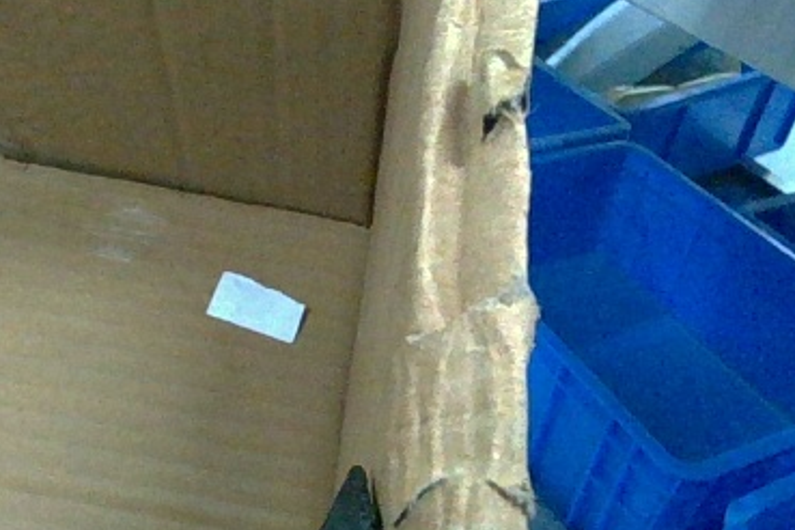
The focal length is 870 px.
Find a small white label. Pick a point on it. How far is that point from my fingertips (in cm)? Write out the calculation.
Where the fingertips would meet: at (401, 492), depth: about 10.1 cm
Small white label: at (257, 307), depth: about 29.1 cm
Forward = object depth - fingertip depth = 29.1 - 10.1 = 19.0 cm
Right of the fingertips: about -3.2 cm
Down from the fingertips: about -2.0 cm
Distance = sqrt(forward^2 + right^2 + down^2) = sqrt(19.0^2 + (-3.2)^2 + (-2.0)^2) = 19.4 cm
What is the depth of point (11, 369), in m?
0.276
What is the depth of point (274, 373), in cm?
27.9
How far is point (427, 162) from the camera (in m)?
0.090
